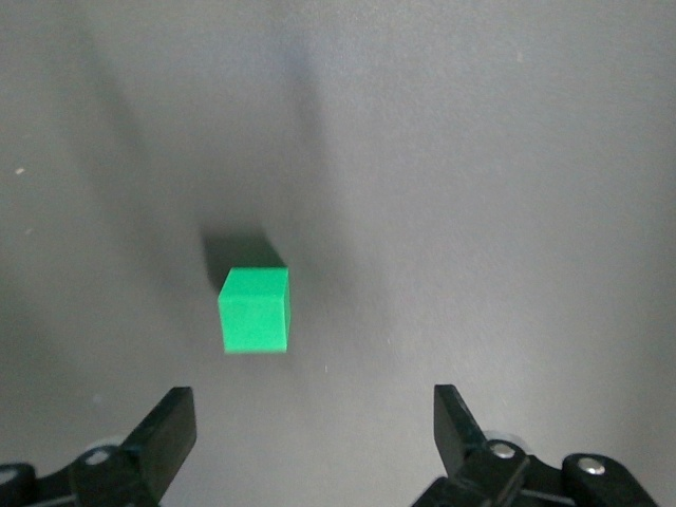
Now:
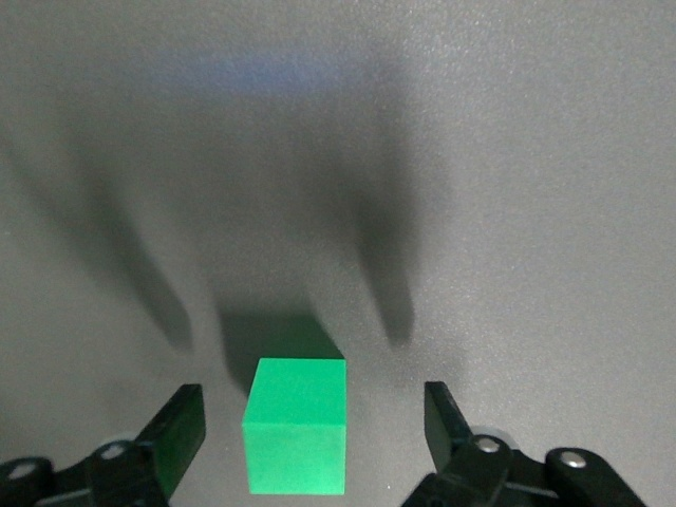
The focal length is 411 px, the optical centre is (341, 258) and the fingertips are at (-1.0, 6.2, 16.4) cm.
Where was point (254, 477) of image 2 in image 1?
[227, 338]
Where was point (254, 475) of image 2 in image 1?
[227, 336]
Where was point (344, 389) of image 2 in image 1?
[286, 283]
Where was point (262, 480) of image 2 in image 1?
[233, 340]
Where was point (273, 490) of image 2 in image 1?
[240, 347]
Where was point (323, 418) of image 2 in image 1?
[271, 293]
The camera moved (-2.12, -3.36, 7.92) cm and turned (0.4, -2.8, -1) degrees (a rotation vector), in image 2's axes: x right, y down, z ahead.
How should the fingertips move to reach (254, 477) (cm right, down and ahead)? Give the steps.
In image 1: (227, 338)
Lens distortion: small
Without the rotation = (227, 338) rotated by (-0.4, 2.8, 1) degrees = (247, 338)
Parallax in y = 338 - 477 = -139 px
Pixels from centre = 338 - 258 = 80 px
Depth = (focal length * move down - pixels from centre * move ahead) / parallax = (411 * (-3.36) - 80 * 7.92) / (-139) = (-1380.96 - 633.6) / (-139) = -2014.56 / (-139) = 14.5 cm
Right of the camera = (x - centre x) * depth / focal length = (254 - 341) * 14.5 / 411 = -3.1 cm
Down from the camera = (y - centre y) * depth / focal length = (477 - 258) * 14.5 / 411 = 7.7 cm
From the fingertips = (right, down, depth) - fingertips = (-3.1, 7.7, 14.5) - (-1.0, 6.2, 16.4) = (-2.1, 1.5, -1.9) cm
Between the fingers? maybe
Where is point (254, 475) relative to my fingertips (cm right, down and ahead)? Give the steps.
In image 1: (227, 336)
Lens distortion: small
Without the rotation = (227, 336) rotated by (-0.4, 2.8, 1) degrees = (247, 336)
Parallax in y = 336 - 475 = -139 px
Pixels from centre = 336 - 258 = 78 px
Depth = (focal length * move down - pixels from centre * move ahead) / parallax = (411 * (-3.36) - 78 * 7.92) / (-139) = (-1380.96 - 617.76) / (-139) = -1998.72 / (-139) = 14.4 cm
Right of the camera = (x - centre x) * depth / focal length = (254 - 341) * 14.4 / 411 = -3.0 cm
Down from the camera = (y - centre y) * depth / focal length = (475 - 258) * 14.4 / 411 = 7.6 cm
From the fingertips = (right, down, depth) - fingertips = (-3.0, 7.6, 14.4) - (-1.0, 6.2, 16.4) = (-2.0, 1.4, -2.0) cm
Between the fingers? maybe
